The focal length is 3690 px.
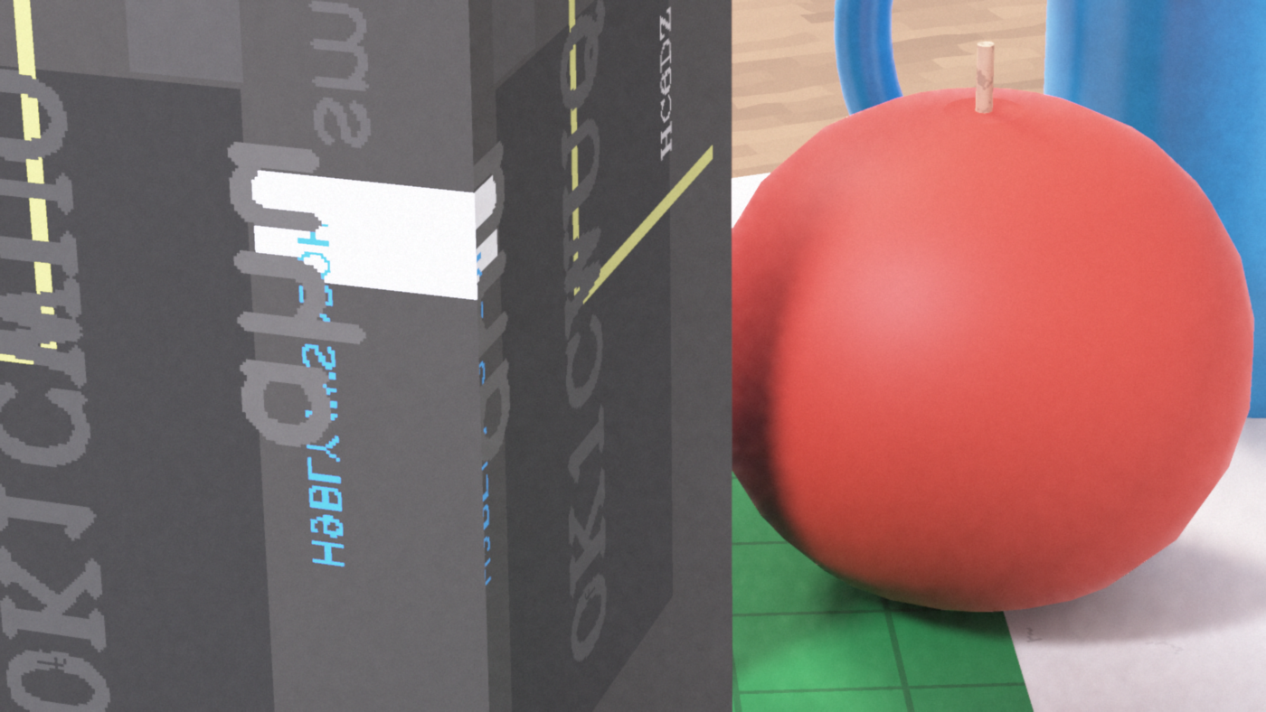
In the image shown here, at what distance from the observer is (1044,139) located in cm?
53.1

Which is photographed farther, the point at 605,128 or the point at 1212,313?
the point at 1212,313

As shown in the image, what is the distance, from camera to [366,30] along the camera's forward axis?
0.913ft

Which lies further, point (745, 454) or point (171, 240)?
point (745, 454)

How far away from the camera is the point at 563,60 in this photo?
29.8 centimetres

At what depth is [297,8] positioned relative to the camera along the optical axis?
0.28m

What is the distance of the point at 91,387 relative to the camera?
0.30m

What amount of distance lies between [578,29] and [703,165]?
4.2 cm

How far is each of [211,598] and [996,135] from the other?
250 millimetres

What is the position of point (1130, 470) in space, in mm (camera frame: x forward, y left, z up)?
(522, -70, -16)

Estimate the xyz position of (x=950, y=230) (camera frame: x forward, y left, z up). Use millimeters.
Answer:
(518, -45, 18)

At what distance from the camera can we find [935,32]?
9.553ft

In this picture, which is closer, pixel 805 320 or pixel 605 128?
pixel 605 128

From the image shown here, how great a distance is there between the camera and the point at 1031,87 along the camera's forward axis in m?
2.79

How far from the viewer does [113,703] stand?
0.31 meters

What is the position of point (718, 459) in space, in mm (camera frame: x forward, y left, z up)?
(356, -8, -10)

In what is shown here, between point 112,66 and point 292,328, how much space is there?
2.5 centimetres

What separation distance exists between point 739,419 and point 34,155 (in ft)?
0.84

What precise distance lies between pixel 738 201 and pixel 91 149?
1.435 ft

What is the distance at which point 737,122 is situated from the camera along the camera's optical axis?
2718mm
